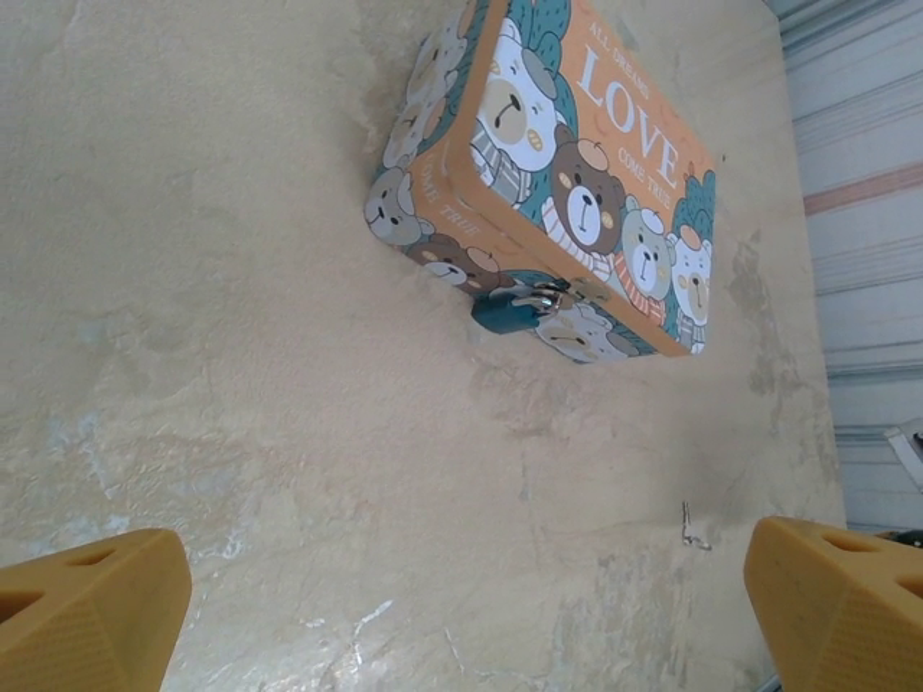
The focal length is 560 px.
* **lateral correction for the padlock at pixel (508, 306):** Right.
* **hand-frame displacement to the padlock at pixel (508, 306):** Right 0.9 inches, then down 1.2 inches, then forward 7.2 inches.
